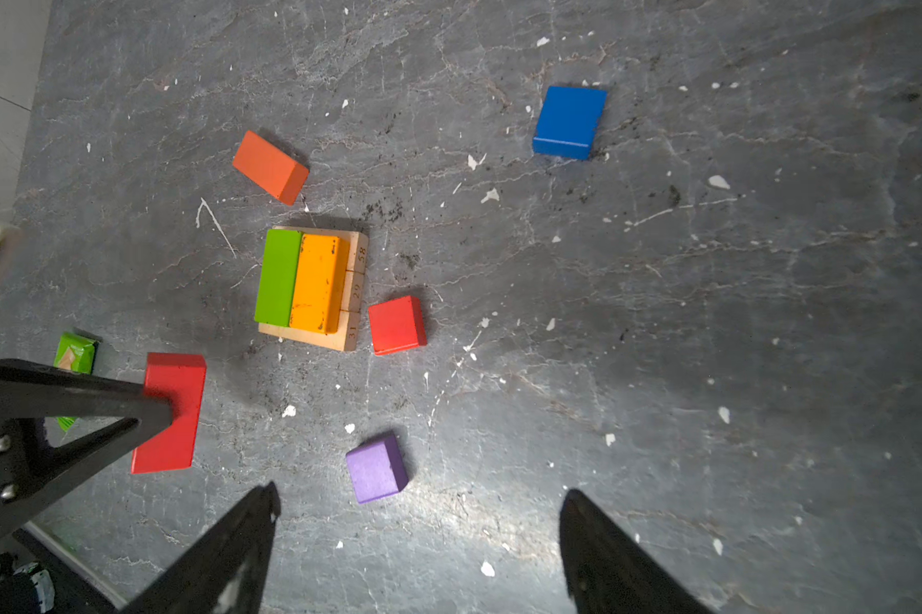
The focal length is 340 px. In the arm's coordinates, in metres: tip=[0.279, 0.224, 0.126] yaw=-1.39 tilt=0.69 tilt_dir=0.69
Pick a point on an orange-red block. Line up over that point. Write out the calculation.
Orange-red block: at (262, 160)
Where the gripper would land: (487, 424)
Error right in the image ≈ -0.160 m
Error up in the image ≈ 0.176 m
Image right, in the arm's axes = (cos(yaw), sin(yaw)) = (cos(-1.39), sin(-1.39)) = (0.180, -0.984)
Image up, in the arm's axes = (-sin(yaw), cos(yaw)) = (0.984, 0.180)
Move = error right * image right + error up * image up = -0.160 * (0.180, -0.984) + 0.176 * (0.984, 0.180) = (0.144, 0.189) m
Target = tip + move = (0.279, 0.224) + (0.144, 0.189) = (0.423, 0.413) m
Distance to move = sqrt(0.144^2 + 0.189^2) = 0.238 m
Lined up before the move (within 0.02 m)? 0.238 >= 0.02, so no
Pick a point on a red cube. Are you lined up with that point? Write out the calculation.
Red cube: at (395, 316)
Where the gripper would land: (487, 424)
Error right in the image ≈ -0.051 m
Error up in the image ≈ 0.060 m
Image right, in the arm's axes = (cos(yaw), sin(yaw)) = (cos(-1.39), sin(-1.39)) = (0.180, -0.984)
Image up, in the arm's axes = (-sin(yaw), cos(yaw)) = (0.984, 0.180)
Move = error right * image right + error up * image up = -0.051 * (0.180, -0.984) + 0.060 * (0.984, 0.180) = (0.050, 0.061) m
Target = tip + move = (0.279, 0.224) + (0.050, 0.061) = (0.329, 0.285) m
Distance to move = sqrt(0.050^2 + 0.061^2) = 0.079 m
Lined up (within 0.02 m)? 0.079 >= 0.02, so no
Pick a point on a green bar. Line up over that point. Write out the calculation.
Green bar: at (283, 244)
Where the gripper would land: (487, 424)
Error right in the image ≈ -0.126 m
Error up in the image ≈ 0.107 m
Image right, in the arm's axes = (cos(yaw), sin(yaw)) = (cos(-1.39), sin(-1.39)) = (0.180, -0.984)
Image up, in the arm's axes = (-sin(yaw), cos(yaw)) = (0.984, 0.180)
Move = error right * image right + error up * image up = -0.126 * (0.180, -0.984) + 0.107 * (0.984, 0.180) = (0.083, 0.143) m
Target = tip + move = (0.279, 0.224) + (0.083, 0.143) = (0.362, 0.367) m
Distance to move = sqrt(0.083^2 + 0.143^2) = 0.165 m
Lined up before the move (within 0.02 m)? 0.165 >= 0.02, so no
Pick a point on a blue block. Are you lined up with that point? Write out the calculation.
Blue block: at (573, 105)
Where the gripper would land: (487, 424)
Error right in the image ≈ 0.054 m
Error up in the image ≈ 0.161 m
Image right, in the arm's axes = (cos(yaw), sin(yaw)) = (cos(-1.39), sin(-1.39)) = (0.180, -0.984)
Image up, in the arm's axes = (-sin(yaw), cos(yaw)) = (0.984, 0.180)
Move = error right * image right + error up * image up = 0.054 * (0.180, -0.984) + 0.161 * (0.984, 0.180) = (0.168, -0.024) m
Target = tip + move = (0.279, 0.224) + (0.168, -0.024) = (0.447, 0.200) m
Distance to move = sqrt(0.168^2 + (-0.024)^2) = 0.170 m
Lined up (within 0.02 m)? 0.170 >= 0.02, so no
